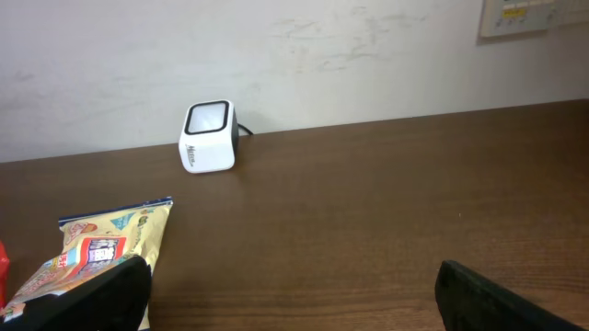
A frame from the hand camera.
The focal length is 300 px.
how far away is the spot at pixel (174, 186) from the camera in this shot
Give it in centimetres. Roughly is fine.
49

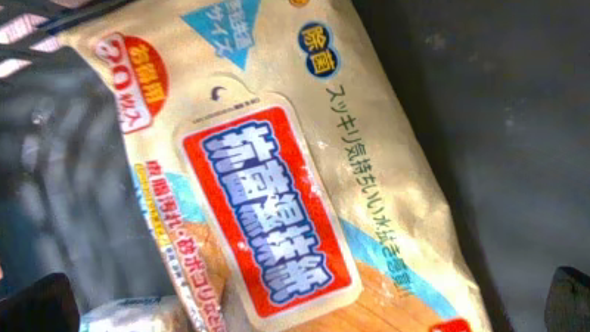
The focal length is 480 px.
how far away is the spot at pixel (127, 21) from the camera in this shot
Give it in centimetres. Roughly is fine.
19

